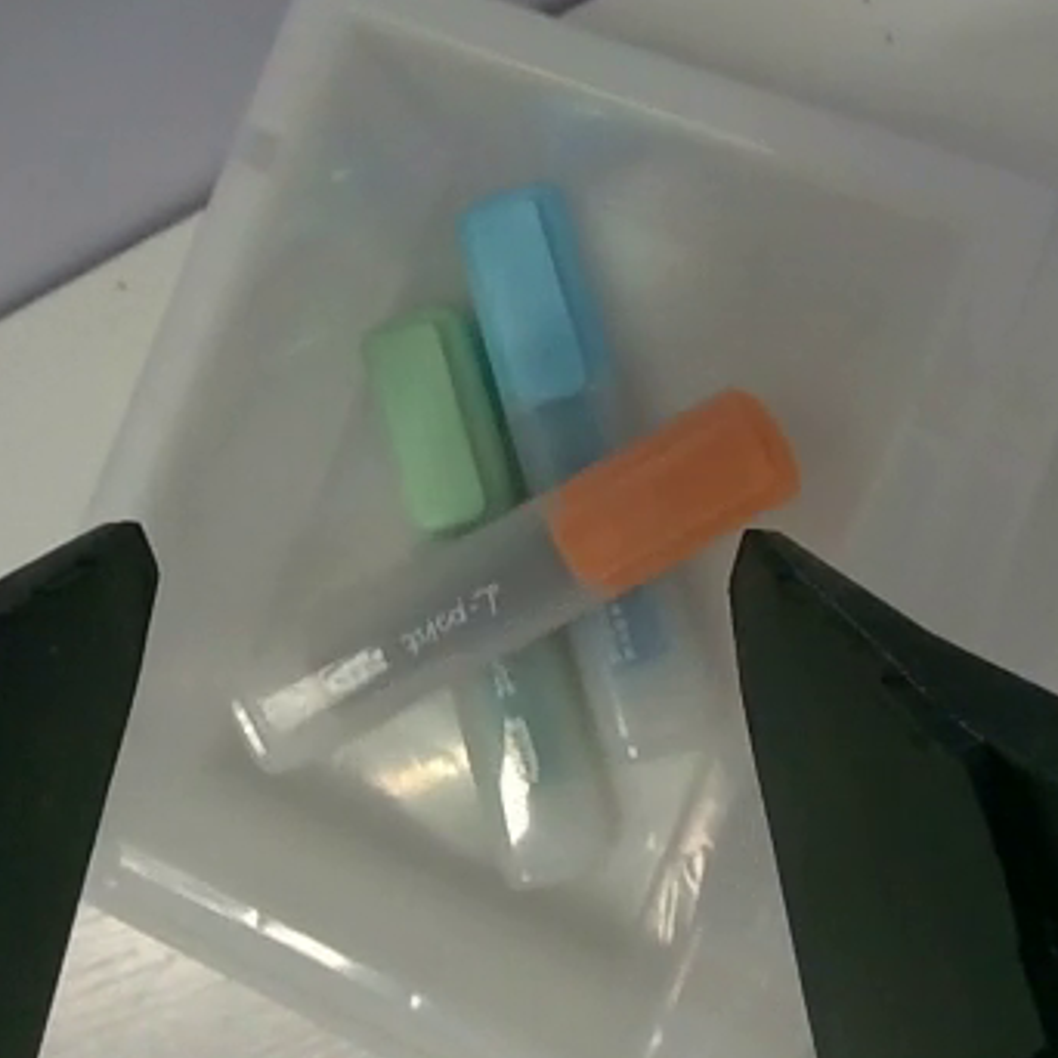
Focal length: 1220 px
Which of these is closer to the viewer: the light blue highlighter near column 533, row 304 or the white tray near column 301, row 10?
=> white tray
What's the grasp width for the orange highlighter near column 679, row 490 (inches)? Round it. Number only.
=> 1
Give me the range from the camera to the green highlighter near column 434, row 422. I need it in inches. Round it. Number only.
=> 10
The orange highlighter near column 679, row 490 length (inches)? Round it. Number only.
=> 5
